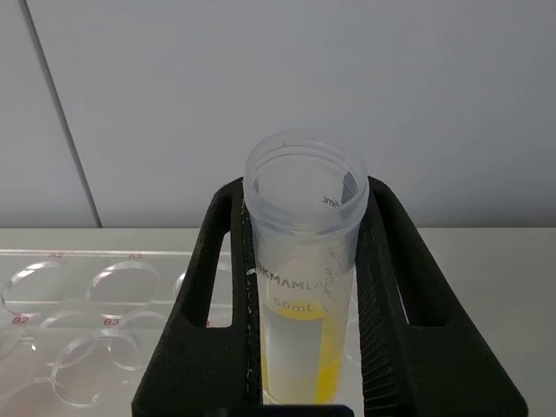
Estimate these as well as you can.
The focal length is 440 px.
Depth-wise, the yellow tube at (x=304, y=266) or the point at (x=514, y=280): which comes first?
yellow tube at (x=304, y=266)
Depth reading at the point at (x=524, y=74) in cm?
26.9
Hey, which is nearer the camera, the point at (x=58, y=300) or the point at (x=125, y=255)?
point at (x=58, y=300)
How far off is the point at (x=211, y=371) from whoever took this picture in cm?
10.1
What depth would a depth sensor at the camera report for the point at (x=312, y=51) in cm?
25.7
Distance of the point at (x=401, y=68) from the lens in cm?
26.5
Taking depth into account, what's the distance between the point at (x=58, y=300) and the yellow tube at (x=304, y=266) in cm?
17.6
